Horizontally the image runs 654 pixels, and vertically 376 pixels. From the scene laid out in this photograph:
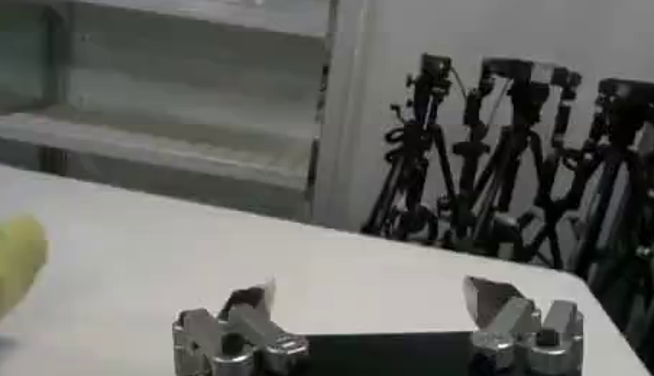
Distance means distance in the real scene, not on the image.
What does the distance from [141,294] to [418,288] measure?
307 millimetres

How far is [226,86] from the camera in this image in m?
1.551

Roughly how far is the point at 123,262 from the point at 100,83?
1254mm

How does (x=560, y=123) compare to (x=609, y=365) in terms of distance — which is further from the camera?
(x=560, y=123)

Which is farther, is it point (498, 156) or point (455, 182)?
point (455, 182)

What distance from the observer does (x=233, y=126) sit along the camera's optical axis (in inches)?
62.19

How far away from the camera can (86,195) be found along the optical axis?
2.376ft

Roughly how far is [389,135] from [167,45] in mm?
757

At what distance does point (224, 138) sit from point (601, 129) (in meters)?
1.115

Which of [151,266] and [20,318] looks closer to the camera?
[20,318]

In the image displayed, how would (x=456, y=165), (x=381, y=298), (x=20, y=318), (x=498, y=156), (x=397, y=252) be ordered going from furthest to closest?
(x=456, y=165), (x=498, y=156), (x=397, y=252), (x=381, y=298), (x=20, y=318)

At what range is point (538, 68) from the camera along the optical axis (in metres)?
1.196

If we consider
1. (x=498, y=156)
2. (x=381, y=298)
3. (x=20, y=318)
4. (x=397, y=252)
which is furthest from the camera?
(x=498, y=156)

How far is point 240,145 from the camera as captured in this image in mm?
1405

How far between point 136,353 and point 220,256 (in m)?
0.196

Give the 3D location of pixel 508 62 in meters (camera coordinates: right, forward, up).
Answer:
(0.459, 1.177, 0.315)

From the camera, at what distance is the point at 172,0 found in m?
1.161

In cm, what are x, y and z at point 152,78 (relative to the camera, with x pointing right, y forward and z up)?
(-55.6, 158.1, 35.0)

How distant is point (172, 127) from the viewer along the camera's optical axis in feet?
4.850

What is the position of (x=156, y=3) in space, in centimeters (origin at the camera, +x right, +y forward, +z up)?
(-40.0, 116.7, 43.6)

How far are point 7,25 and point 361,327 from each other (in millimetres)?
1438

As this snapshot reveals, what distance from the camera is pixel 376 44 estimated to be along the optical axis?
1594 mm

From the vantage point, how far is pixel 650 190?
1111mm
